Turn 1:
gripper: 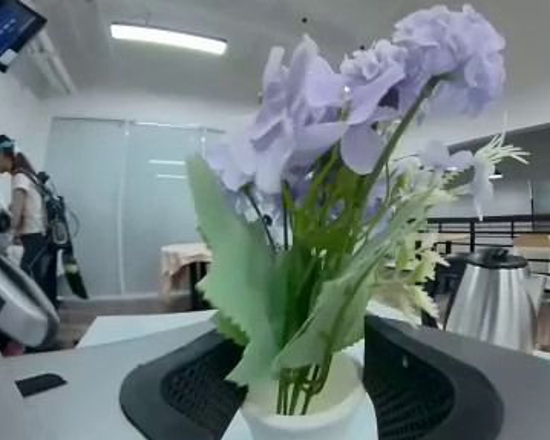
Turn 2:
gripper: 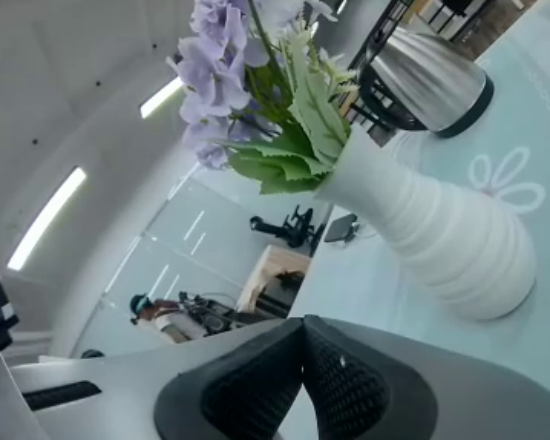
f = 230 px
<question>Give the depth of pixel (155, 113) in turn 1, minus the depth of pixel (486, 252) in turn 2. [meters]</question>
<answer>2.83 m</answer>
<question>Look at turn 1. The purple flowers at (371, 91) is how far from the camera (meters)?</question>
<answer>approximately 0.07 m</answer>
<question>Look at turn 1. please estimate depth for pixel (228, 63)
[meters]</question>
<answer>approximately 3.07 m</answer>
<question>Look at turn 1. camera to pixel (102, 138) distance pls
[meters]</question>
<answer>approximately 2.67 m</answer>
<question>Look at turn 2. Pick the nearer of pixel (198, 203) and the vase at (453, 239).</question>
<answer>the vase at (453, 239)</answer>
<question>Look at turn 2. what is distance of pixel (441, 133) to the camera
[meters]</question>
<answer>approximately 0.34 m</answer>
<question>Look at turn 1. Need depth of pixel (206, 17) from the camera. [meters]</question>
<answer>approximately 2.33 m</answer>
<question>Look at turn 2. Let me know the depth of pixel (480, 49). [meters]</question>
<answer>approximately 1.28 m</answer>
